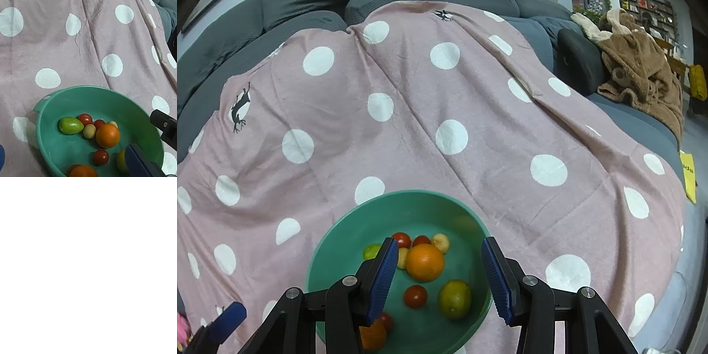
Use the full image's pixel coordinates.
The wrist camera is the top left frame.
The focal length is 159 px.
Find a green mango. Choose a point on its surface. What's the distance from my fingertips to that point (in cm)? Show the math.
Where the fingertips would meet: at (66, 143), depth ≈ 13.1 cm
Green mango: at (70, 125), depth ≈ 28.4 cm
Forward = object depth - fingertip depth = 28.4 - 13.1 = 15.3 cm
Right of the fingertips ≈ 0.8 cm
Down from the fingertips ≈ 0.6 cm
Straight-line distance = √(forward² + right² + down²) = √(15.3² + 0.8² + 0.6²) = 15.3 cm
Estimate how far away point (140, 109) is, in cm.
27.7
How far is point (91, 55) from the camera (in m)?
0.452
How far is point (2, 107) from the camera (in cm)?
28.2
